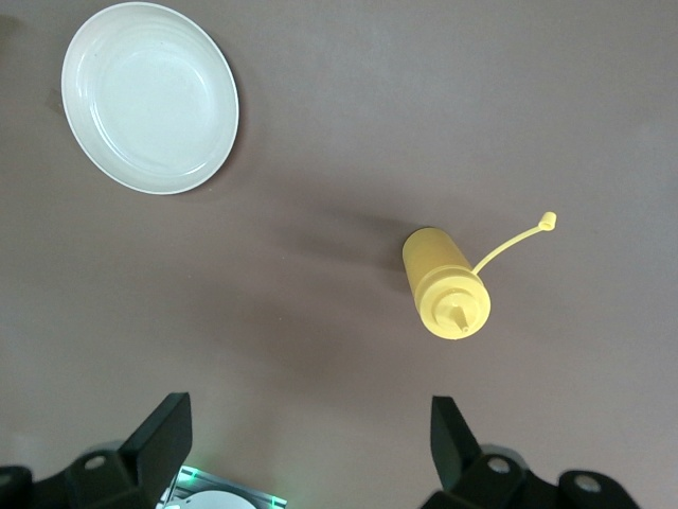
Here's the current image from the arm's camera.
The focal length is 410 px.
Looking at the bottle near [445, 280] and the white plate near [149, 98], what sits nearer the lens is the bottle.
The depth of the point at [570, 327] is 535 millimetres.
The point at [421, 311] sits 361 millimetres from the camera.
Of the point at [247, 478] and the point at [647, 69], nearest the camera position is the point at [647, 69].
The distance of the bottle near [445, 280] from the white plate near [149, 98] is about 388 millimetres.
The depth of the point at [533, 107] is 454 millimetres.
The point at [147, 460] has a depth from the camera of 116 millimetres.
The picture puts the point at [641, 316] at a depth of 525 millimetres.
